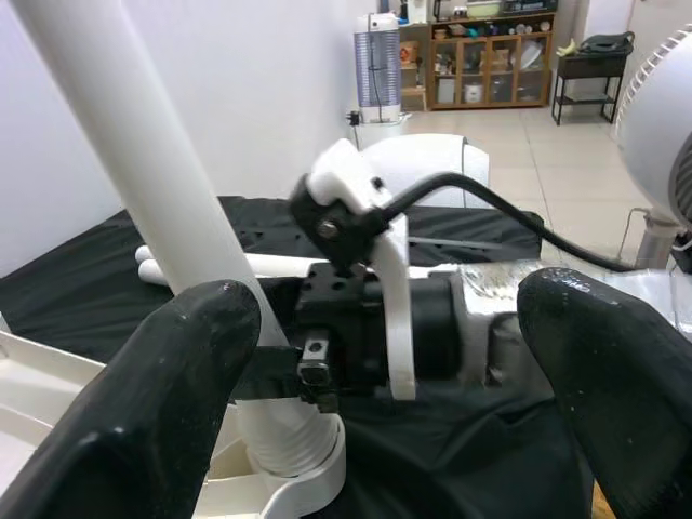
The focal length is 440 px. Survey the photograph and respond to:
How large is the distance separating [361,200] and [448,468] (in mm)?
189

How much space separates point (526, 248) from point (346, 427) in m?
0.276

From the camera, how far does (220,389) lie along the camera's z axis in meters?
0.079

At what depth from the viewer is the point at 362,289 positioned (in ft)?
0.670

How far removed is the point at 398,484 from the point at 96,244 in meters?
0.546

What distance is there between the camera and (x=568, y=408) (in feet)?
0.278

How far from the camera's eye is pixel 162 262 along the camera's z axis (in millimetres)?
211

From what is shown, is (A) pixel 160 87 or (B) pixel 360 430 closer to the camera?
(A) pixel 160 87

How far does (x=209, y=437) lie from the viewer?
0.075 m

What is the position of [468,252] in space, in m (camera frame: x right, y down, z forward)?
(0.126, -0.007, 0.468)

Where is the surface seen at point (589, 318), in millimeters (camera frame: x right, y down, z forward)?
(42, 10, 77)

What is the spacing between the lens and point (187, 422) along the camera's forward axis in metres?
0.067

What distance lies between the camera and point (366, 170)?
0.192 m

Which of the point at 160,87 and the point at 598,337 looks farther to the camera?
the point at 160,87

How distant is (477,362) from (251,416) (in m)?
0.125

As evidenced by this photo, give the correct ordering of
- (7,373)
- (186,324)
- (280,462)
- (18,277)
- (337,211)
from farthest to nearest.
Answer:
1. (18,277)
2. (7,373)
3. (280,462)
4. (337,211)
5. (186,324)

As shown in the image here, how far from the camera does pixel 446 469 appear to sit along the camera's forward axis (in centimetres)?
27.1

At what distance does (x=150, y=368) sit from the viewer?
0.063m

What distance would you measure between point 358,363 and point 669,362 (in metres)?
0.155

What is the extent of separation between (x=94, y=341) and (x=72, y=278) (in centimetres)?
16.7

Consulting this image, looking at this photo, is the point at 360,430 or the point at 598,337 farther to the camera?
the point at 360,430

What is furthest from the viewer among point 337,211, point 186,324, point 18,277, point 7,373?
point 18,277

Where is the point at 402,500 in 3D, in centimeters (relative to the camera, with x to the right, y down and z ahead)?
(3.2, 14.7, 26.7)
